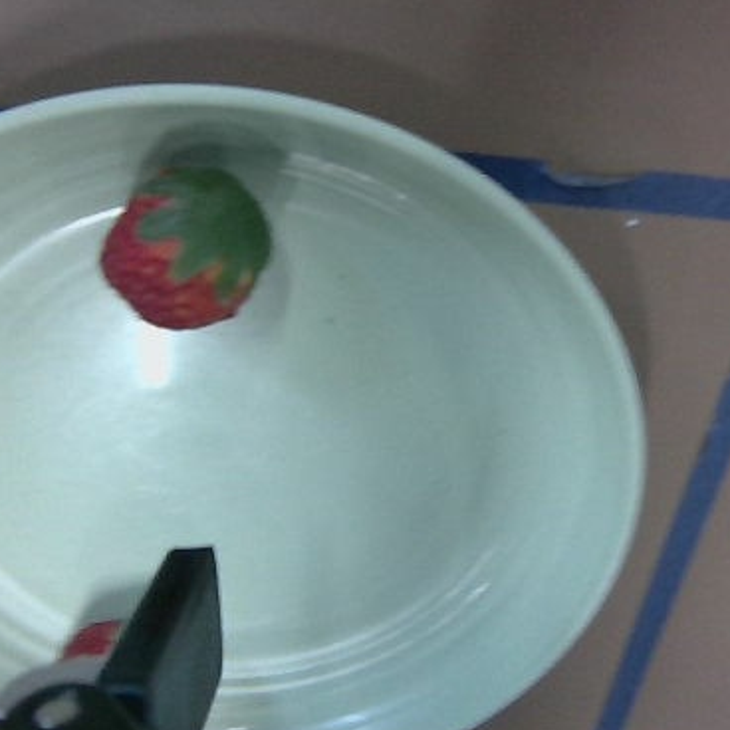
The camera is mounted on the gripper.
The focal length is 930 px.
is the strawberry located at column 185, row 252 thinner than 6.5 cm across
Write 1 for yes and 0 for no.
1
Would you say the strawberry located at column 185, row 252 or the plate located at column 401, row 445 is farther from the camera?
plate
